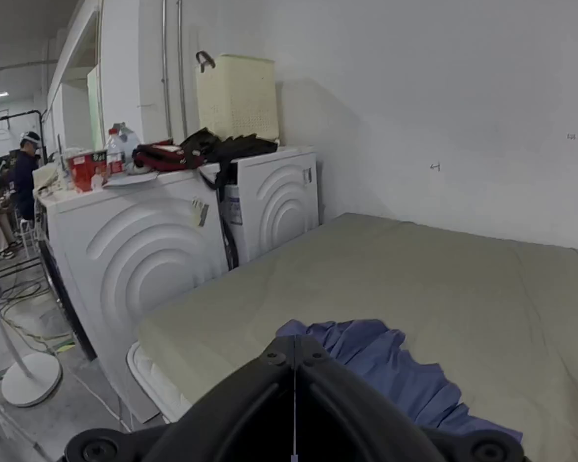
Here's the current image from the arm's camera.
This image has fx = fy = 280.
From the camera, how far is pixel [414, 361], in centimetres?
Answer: I'd say 47.7 cm.
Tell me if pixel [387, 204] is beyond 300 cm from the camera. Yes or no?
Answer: No.
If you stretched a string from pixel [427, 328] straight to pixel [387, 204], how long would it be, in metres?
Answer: Straight line: 0.918 m.
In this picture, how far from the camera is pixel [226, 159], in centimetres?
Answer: Its depth is about 100.0 cm.
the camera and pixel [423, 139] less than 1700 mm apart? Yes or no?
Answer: Yes.
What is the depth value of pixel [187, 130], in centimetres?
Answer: 171.1 cm, roughly.
